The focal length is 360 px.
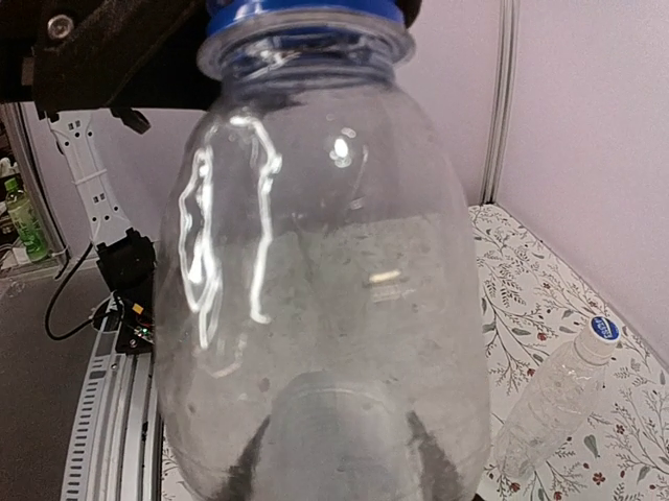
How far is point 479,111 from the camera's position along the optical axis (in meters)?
0.722

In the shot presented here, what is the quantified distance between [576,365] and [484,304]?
316 millimetres

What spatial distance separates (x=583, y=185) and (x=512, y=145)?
8.72 inches

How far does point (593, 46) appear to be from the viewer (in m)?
0.429

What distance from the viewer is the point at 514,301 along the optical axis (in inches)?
20.58

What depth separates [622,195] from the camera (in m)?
0.455

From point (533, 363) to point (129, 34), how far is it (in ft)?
1.704

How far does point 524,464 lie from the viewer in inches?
11.08

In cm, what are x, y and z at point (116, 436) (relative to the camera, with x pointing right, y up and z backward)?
(-27.2, -23.3, -34.1)

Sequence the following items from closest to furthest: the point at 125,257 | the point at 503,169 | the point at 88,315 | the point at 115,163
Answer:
the point at 125,257 < the point at 88,315 < the point at 115,163 < the point at 503,169

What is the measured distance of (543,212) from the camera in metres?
0.665

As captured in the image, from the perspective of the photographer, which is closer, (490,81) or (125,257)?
(125,257)

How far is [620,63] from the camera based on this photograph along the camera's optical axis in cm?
38.8

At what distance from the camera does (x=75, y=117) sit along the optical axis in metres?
0.350

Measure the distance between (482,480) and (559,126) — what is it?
0.616 meters

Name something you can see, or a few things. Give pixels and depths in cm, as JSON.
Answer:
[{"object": "plain bottle", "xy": [552, 406], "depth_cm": 22.7}]

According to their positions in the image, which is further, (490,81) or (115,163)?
(490,81)

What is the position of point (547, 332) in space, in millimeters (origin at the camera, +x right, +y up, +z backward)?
(317, -126, -461)
